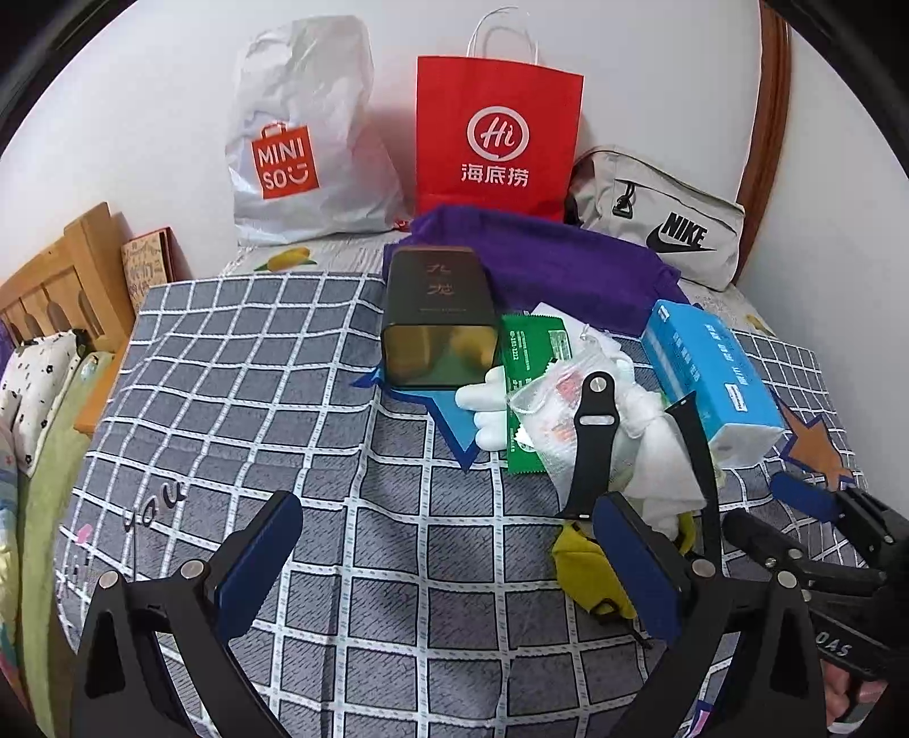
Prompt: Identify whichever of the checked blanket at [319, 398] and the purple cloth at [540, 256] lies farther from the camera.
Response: the purple cloth

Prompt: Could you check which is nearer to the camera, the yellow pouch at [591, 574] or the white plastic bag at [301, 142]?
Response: the yellow pouch

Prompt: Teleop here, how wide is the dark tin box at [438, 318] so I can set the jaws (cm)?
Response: 7.5 centimeters

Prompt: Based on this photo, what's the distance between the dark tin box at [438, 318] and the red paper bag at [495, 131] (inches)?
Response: 14.0 inches

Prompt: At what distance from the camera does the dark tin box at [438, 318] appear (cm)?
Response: 22.3 centimeters

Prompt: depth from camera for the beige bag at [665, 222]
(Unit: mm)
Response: 417 millimeters

